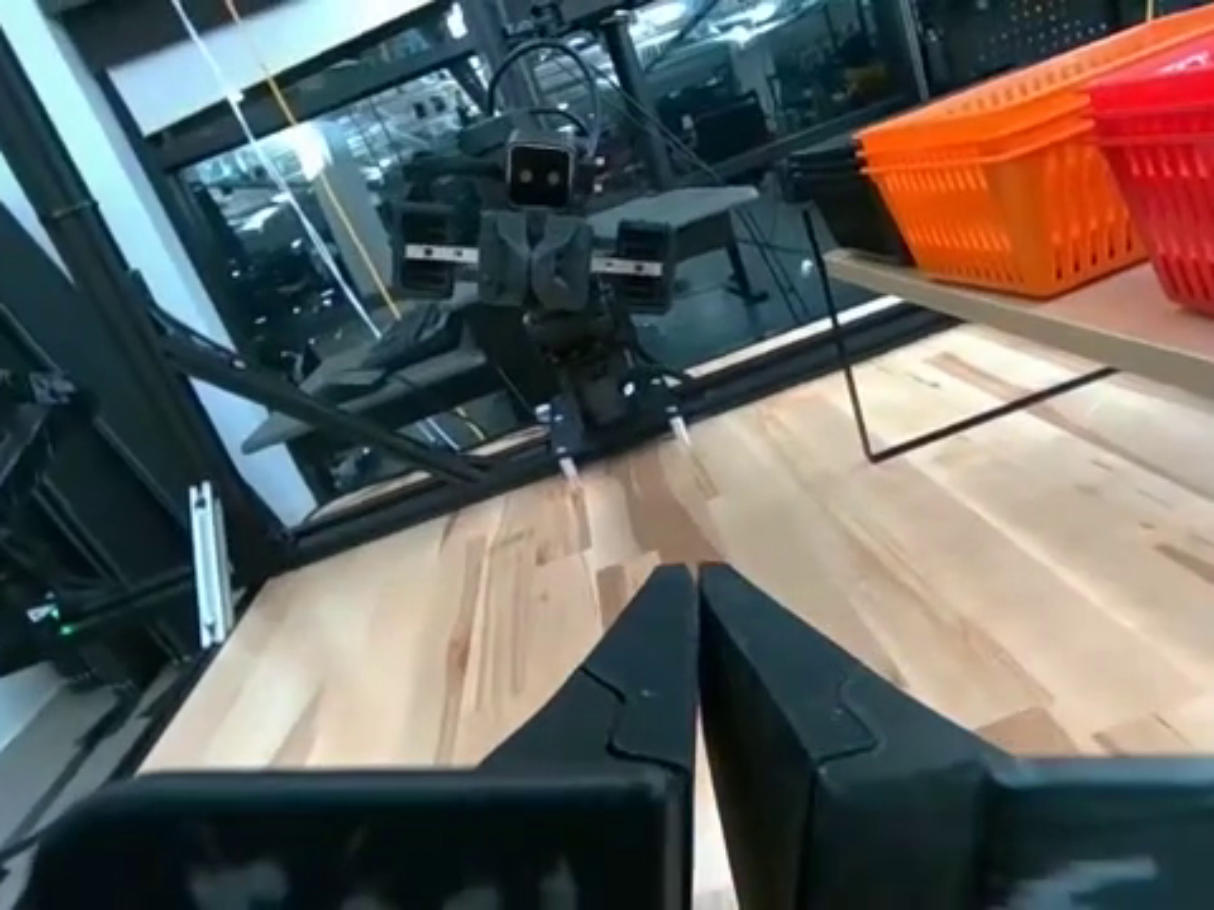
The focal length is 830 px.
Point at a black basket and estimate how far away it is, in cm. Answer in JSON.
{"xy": [833, 185], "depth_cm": 46.3}
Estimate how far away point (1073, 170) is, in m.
0.28
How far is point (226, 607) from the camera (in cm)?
72.9
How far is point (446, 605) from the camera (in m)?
0.61
